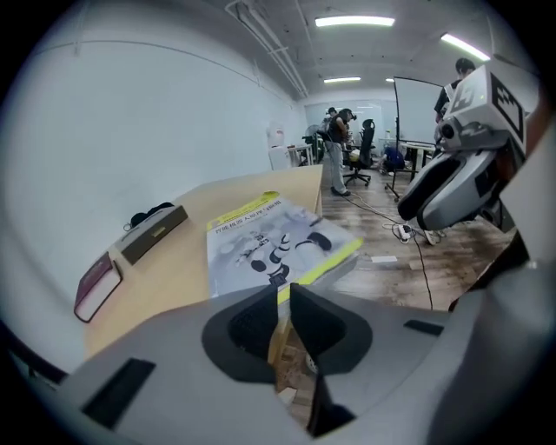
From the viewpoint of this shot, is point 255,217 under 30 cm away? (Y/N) Y
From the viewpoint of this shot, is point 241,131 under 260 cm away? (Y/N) Y
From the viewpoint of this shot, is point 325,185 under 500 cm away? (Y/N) Y
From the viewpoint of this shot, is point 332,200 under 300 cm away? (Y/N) Y
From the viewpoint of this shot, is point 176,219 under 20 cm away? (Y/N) N
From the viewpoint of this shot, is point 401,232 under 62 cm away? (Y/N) N
